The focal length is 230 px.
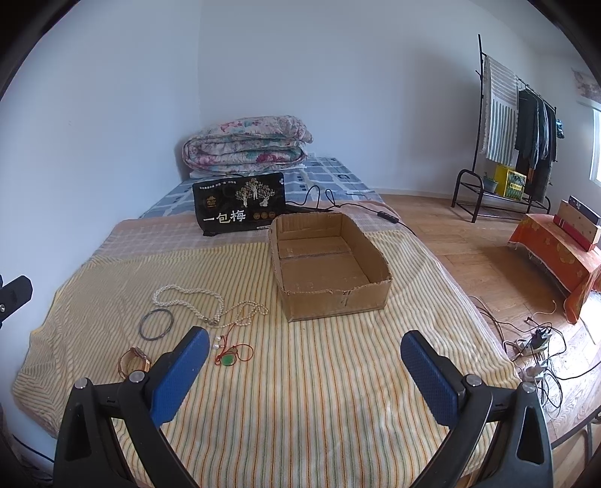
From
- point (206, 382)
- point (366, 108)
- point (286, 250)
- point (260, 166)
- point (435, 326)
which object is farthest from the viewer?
point (366, 108)

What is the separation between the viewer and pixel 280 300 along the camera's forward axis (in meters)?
0.381

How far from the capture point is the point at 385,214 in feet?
2.154

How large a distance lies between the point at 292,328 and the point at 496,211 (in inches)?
100.83

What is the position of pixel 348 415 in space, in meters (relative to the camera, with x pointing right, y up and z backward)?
(0.053, -0.179, -0.223)

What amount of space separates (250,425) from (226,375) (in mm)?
77

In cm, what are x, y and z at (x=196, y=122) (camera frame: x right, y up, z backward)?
(-76.7, 100.1, -131.6)

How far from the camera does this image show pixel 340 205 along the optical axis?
28.49 inches

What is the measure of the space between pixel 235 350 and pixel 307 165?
4.281 ft

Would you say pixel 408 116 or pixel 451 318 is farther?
pixel 408 116

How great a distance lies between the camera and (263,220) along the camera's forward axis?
0.584 meters

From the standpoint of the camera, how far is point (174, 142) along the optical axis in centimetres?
104.5

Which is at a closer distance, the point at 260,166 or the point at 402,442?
the point at 402,442

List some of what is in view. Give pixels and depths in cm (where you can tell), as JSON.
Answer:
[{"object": "orange-covered stand", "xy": [560, 255]}, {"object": "clothes rack", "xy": [479, 112]}, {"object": "green pendant", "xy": [227, 360], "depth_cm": 28.4}]

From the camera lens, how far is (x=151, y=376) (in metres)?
0.064

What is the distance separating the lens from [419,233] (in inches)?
50.94

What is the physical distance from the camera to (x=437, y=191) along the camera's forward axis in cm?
190.1

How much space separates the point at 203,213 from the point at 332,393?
50.5 cm
